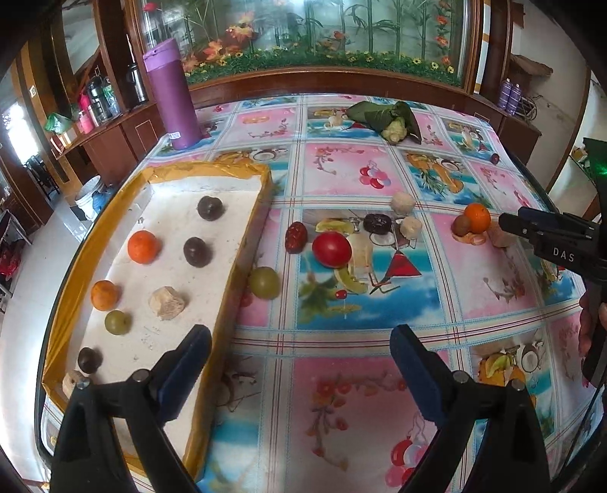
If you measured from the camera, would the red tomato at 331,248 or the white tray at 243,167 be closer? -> the red tomato
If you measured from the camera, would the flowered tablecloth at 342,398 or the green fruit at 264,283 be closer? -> the flowered tablecloth
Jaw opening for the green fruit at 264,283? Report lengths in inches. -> roughly 1.0 in
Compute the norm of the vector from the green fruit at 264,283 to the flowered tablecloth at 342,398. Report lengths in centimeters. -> roughly 10.2 cm
